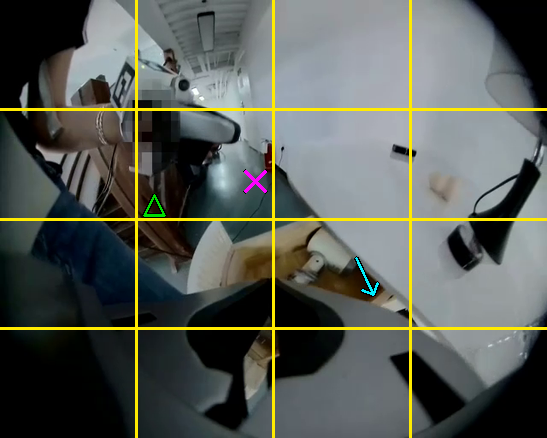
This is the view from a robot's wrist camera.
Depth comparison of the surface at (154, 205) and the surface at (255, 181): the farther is the surface at (255, 181).
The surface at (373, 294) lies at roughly 23.3 cm from the camera.
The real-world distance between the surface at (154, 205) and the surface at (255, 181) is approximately 148.5 cm.
